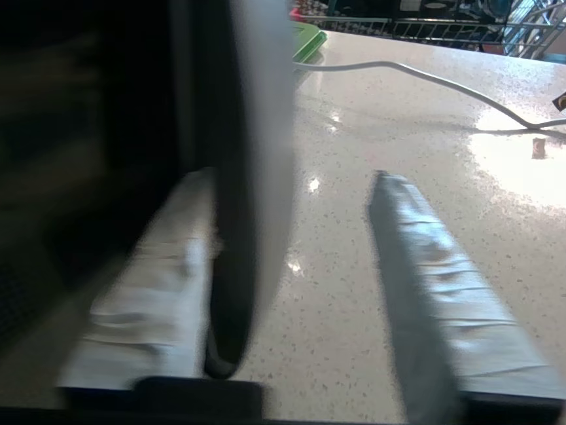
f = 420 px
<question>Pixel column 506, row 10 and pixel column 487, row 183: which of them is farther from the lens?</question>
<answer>Pixel column 506, row 10</answer>
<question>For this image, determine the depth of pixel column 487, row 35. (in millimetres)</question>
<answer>1165mm</answer>
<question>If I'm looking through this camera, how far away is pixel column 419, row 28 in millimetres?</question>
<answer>1191mm</answer>
